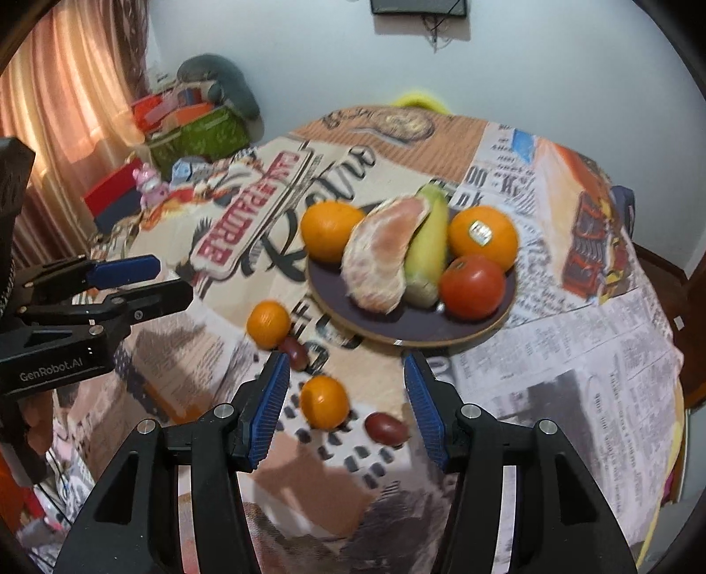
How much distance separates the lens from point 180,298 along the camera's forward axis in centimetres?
13.5

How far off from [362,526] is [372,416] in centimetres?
7.2

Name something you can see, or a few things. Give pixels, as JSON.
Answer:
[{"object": "curtain", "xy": [53, 110]}]

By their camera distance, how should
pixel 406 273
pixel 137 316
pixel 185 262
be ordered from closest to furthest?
pixel 137 316, pixel 406 273, pixel 185 262

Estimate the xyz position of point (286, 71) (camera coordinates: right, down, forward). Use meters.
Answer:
(-0.304, -1.141, 1.044)

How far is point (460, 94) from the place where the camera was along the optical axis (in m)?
0.892

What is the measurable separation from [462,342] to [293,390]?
130 millimetres

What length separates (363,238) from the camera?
0.651 ft

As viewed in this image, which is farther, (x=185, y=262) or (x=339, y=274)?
(x=185, y=262)

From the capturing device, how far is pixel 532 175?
0.334m

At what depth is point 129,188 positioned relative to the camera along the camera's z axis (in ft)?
2.283

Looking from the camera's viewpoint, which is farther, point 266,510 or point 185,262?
point 185,262

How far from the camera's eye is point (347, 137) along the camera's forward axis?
424 millimetres

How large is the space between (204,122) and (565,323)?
1.582 m

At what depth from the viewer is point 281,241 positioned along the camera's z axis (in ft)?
0.957

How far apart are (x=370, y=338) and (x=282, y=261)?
0.129 meters

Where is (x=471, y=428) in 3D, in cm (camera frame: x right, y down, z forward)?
(3.7, 3.9, 6.6)

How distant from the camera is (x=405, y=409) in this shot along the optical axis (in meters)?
0.168
